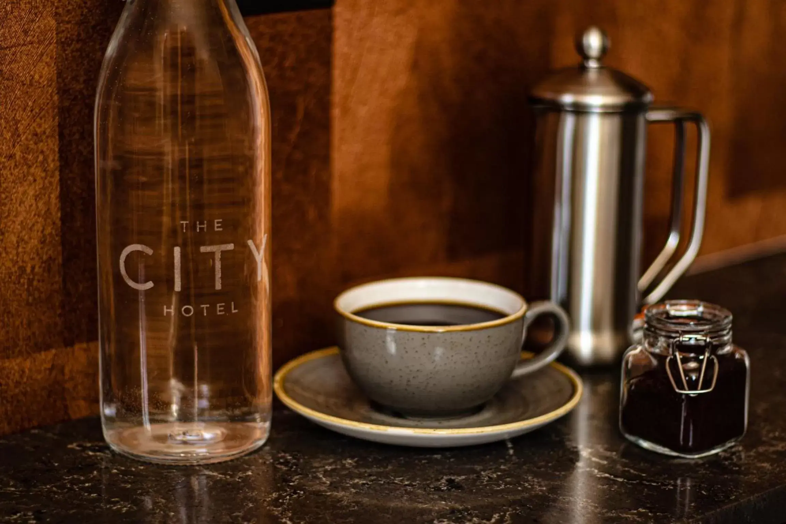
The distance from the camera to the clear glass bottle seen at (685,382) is 33.4 inches.
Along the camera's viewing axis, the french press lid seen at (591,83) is 37.3 inches out.
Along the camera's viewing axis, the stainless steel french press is 37.9 inches out.
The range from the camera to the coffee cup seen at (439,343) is 33.1 inches.
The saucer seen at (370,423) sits 34.1 inches from the camera.
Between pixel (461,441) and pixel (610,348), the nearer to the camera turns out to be pixel (461,441).
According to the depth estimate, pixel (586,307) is 38.3 inches from the camera.
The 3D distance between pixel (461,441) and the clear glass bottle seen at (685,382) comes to 4.6 inches.
